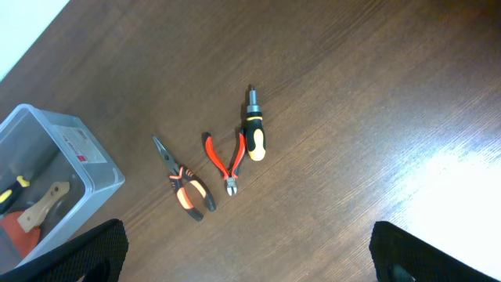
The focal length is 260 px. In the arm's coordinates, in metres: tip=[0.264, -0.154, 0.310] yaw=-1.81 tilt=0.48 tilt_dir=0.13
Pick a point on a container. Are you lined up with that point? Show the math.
Container: at (75, 160)
Where the gripper would land: (285, 165)
Offset right in the image ≈ -0.301 m
Offset up in the image ≈ 0.009 m
Image right, in the arm's axes = (cos(yaw), sin(yaw)) = (cos(-1.81), sin(-1.81)) = (-0.237, -0.972)
Image up, in the arm's axes = (-sin(yaw), cos(yaw)) = (0.972, -0.237)
Move = offset right · image right + offset up · image up = -0.301 · (-0.237, -0.972) + 0.009 · (0.972, -0.237) = (0.080, 0.290) m
Target = tip + move = (0.264, -0.154) + (0.080, 0.290) = (0.344, 0.136) m
Distance to move = √(0.080² + 0.290²) = 0.301 m
Lined up (within 0.02 m)? 0.301 ≥ 0.02, so no
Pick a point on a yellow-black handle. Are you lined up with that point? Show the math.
Yellow-black handle: at (254, 134)
Where the gripper would land: (285, 165)
Offset right in the image ≈ -0.047 m
Offset up in the image ≈ 0.048 m
Image right, in the arm's axes = (cos(yaw), sin(yaw)) = (cos(-1.81), sin(-1.81)) = (-0.237, -0.972)
Image up, in the arm's axes = (-sin(yaw), cos(yaw)) = (0.972, -0.237)
Move = offset right · image right + offset up · image up = -0.047 · (-0.237, -0.972) + 0.048 · (0.972, -0.237) = (0.058, 0.034) m
Target = tip + move = (0.264, -0.154) + (0.058, 0.034) = (0.322, -0.120) m
Distance to move = √(0.058² + 0.034²) = 0.067 m
Lined up (within 0.02 m)? 0.067 ≥ 0.02, so no
